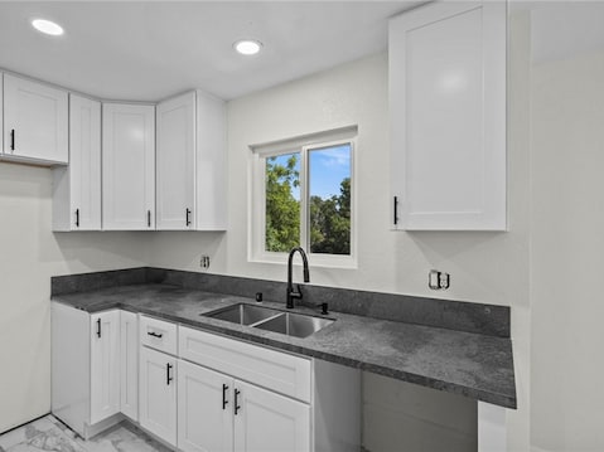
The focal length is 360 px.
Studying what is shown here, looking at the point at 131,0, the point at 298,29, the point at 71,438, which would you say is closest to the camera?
the point at 131,0

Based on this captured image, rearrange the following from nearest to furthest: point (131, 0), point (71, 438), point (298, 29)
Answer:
point (131, 0) < point (298, 29) < point (71, 438)

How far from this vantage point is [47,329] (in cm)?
246

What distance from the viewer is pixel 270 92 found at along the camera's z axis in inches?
97.2

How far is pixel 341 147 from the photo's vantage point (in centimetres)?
232

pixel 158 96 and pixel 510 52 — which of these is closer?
pixel 510 52

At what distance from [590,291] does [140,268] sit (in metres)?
3.09

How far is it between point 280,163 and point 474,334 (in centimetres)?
157

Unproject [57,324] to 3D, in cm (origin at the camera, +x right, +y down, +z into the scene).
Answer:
(-173, 69, 242)

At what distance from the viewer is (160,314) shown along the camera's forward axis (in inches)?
80.9

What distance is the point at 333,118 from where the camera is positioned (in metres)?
2.22

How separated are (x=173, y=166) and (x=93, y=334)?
124 cm

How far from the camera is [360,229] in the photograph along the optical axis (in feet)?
7.04

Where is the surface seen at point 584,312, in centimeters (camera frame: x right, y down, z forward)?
(139, 43, 192)

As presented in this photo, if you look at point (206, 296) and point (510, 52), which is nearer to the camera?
point (510, 52)

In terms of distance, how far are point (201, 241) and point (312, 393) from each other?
5.42 feet

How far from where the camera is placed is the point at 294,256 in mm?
2406

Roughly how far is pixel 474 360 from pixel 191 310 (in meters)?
1.49

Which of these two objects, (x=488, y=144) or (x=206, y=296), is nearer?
(x=488, y=144)

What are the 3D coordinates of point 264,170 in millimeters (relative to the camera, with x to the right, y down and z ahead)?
(-283, -405, 2632)

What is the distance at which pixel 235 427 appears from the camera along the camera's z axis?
1763mm

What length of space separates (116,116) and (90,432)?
7.09ft

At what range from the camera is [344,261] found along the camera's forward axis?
7.46 ft
